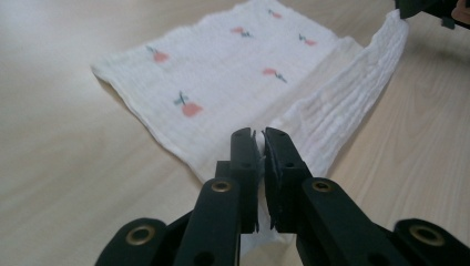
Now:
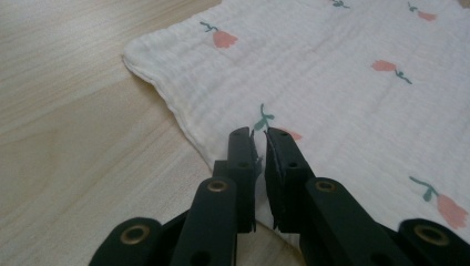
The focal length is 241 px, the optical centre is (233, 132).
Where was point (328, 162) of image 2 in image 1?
hidden
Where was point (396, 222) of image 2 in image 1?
hidden
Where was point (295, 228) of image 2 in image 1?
on the gripper
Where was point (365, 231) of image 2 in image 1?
on the gripper
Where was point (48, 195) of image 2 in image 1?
[100, 162]
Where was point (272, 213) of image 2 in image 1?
on the gripper
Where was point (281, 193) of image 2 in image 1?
on the gripper
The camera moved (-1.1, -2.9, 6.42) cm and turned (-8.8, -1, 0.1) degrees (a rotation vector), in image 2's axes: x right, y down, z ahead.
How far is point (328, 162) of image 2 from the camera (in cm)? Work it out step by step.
Match in image 1: hidden, so can't triangulate
Depth ≈ 11.9 cm
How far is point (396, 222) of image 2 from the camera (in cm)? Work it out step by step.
Match in image 1: hidden, so can't triangulate
Depth ≈ 9.1 cm
